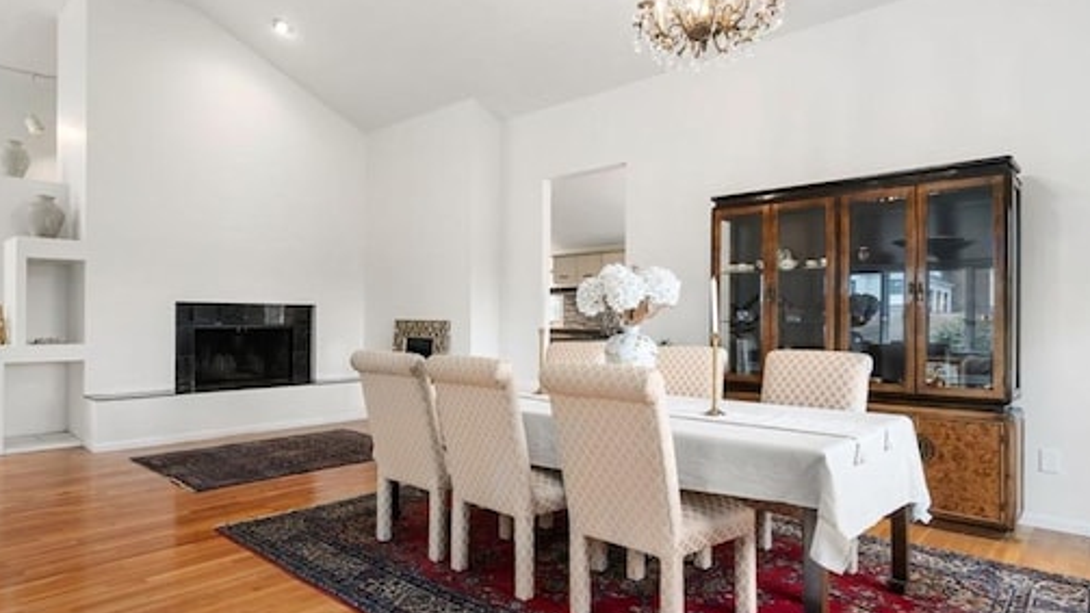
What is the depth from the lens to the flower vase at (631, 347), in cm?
298.8
